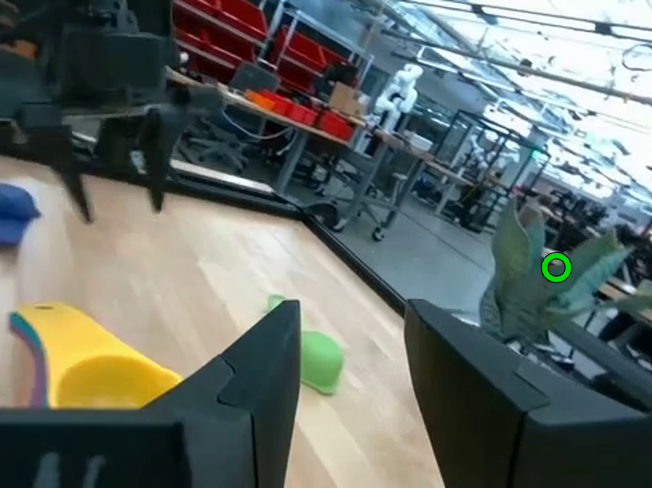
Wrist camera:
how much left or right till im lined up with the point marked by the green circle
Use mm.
right: 241 millimetres

